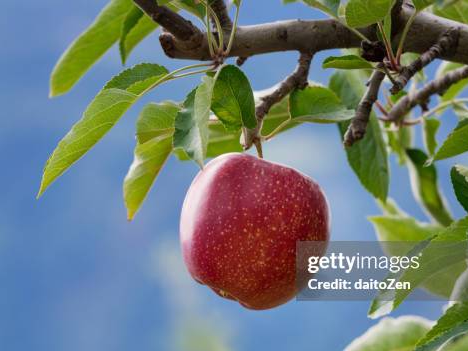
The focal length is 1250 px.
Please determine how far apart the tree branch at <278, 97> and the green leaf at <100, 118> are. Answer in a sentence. The real-world distance between the tree branch at <278, 97> and the green leaf at <100, 118> is approximately 116 millimeters.
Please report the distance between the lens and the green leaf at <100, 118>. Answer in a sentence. The range from the camera to the green leaf at <100, 118> is 620 millimeters.
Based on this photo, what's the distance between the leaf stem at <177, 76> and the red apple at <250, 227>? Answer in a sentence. Taking depth into account, the leaf stem at <177, 76> and the red apple at <250, 227> are 90 millimeters apart.
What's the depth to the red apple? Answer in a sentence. The range from the camera to the red apple is 644 millimeters.
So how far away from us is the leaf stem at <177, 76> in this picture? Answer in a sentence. Looking through the camera, the leaf stem at <177, 76> is about 663 millimeters away.
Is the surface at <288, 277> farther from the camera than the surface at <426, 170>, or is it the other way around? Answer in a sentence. As for the surface at <288, 277> and the surface at <426, 170>, the farther away is the surface at <426, 170>.
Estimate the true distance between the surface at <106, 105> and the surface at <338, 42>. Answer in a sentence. Between the surface at <106, 105> and the surface at <338, 42>, the distance is 140 millimeters.
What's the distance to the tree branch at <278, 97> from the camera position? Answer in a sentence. Looking through the camera, the tree branch at <278, 97> is about 691 millimeters away.
